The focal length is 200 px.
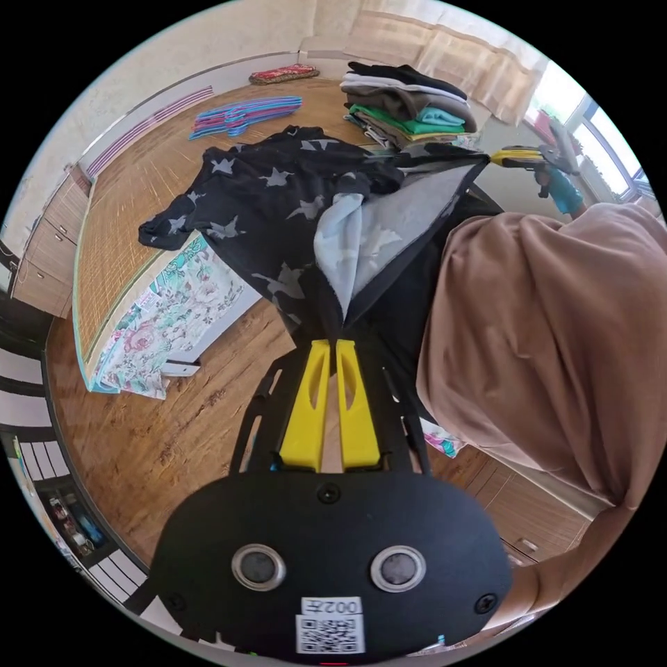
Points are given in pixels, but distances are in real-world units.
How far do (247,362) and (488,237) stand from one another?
114.7 centimetres

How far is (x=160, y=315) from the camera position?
18.32 inches

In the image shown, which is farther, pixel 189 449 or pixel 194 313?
pixel 189 449

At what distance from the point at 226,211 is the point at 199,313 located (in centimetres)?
39.1

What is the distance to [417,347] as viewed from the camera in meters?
0.272

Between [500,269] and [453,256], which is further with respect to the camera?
[453,256]

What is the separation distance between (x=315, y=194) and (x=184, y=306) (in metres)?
0.534

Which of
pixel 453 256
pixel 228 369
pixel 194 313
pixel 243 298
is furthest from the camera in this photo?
pixel 228 369

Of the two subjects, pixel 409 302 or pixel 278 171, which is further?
pixel 278 171

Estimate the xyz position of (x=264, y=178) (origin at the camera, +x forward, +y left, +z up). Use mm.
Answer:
(419, 202, 453)

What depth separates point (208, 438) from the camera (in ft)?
3.092

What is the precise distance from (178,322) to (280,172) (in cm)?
58.7

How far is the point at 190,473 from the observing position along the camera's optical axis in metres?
0.883

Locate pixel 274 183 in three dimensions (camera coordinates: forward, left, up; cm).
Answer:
(41.9, 16.9, 42.3)

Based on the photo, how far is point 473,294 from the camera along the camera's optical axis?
0.223 m

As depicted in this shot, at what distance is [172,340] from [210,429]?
66.6cm

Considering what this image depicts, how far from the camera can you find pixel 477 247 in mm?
248

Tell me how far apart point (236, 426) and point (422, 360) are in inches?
43.26

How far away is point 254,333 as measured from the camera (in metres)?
1.080

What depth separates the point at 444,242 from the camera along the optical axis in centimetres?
30.3

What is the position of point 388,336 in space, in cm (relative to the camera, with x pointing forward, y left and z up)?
(29.1, -7.9, 0.4)

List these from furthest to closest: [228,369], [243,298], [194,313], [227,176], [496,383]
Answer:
[228,369] > [243,298] > [194,313] > [227,176] > [496,383]

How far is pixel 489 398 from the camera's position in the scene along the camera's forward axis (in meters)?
0.194
